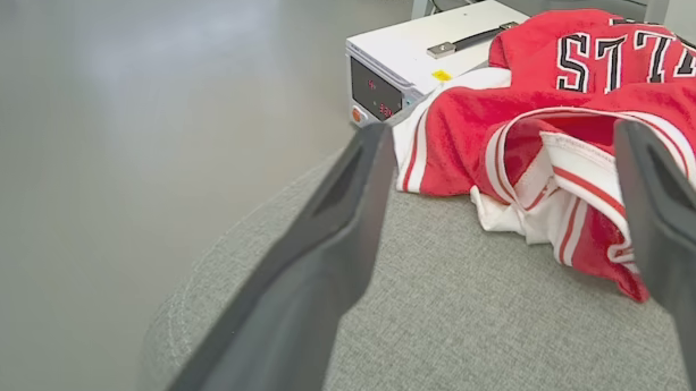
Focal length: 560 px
The depth of point column 690, row 119 is 10 inches.
In the real scene, point column 612, row 362 and point column 3, row 240 are separated by 36 inches, point to point.
As for point column 3, row 240 and point column 692, row 82, the farther away is point column 3, row 240.
With point column 693, row 313 set to zero depth, point column 64, row 315 sits at 29 inches.
